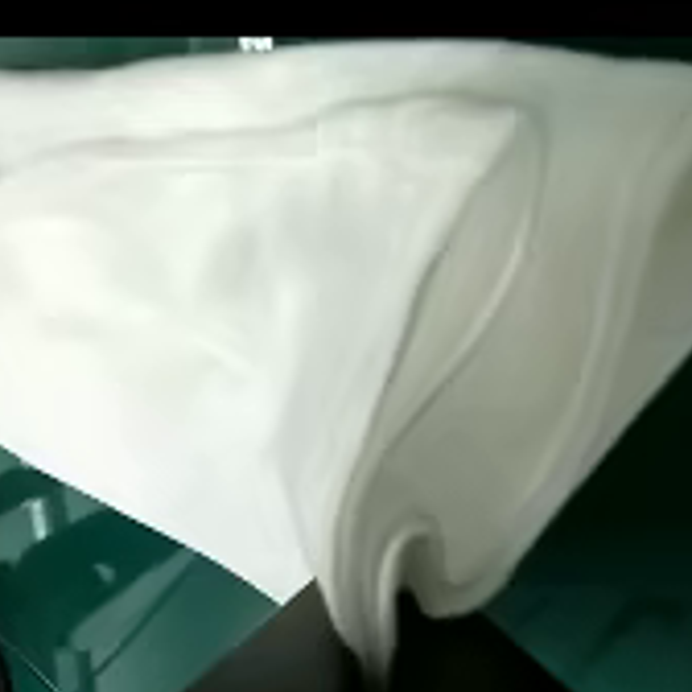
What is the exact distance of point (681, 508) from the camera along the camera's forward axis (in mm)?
219

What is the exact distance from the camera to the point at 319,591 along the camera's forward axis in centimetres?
14.4

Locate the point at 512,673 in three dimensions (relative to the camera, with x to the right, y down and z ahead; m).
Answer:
(0.021, 0.042, 0.117)

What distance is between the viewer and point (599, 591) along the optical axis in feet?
0.796

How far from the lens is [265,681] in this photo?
11.1 cm

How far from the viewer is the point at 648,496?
224mm

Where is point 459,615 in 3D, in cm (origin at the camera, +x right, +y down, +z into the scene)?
(1.7, 3.9, 13.5)

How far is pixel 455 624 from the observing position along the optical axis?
0.132 meters

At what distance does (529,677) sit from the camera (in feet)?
0.383

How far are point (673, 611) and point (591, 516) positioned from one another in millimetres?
30

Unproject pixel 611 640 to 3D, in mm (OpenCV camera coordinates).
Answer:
(70, 77, 244)

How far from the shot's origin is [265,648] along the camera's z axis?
4.74 inches

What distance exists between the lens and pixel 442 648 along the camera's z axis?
0.415ft
